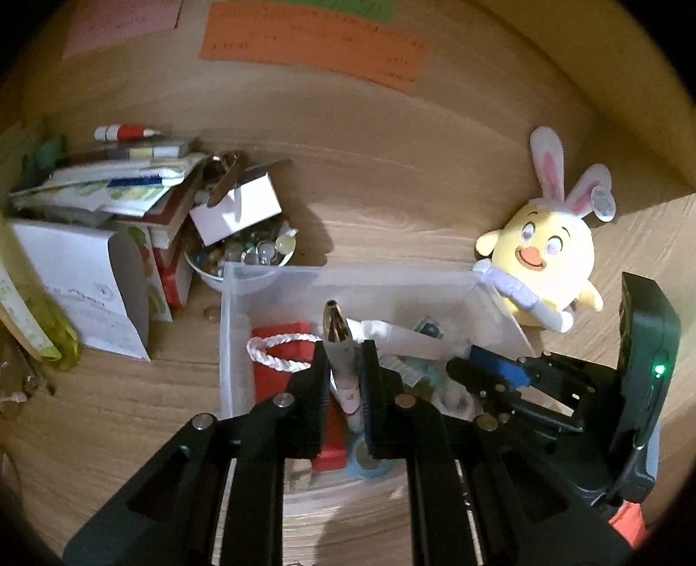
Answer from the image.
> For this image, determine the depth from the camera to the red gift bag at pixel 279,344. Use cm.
21.5 cm
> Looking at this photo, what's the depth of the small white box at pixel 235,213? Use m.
0.195 m
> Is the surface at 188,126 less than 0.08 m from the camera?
No
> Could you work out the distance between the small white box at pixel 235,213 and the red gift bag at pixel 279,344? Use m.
0.113 m
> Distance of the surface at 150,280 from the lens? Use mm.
175 mm
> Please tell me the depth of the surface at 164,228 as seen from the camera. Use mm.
155 mm
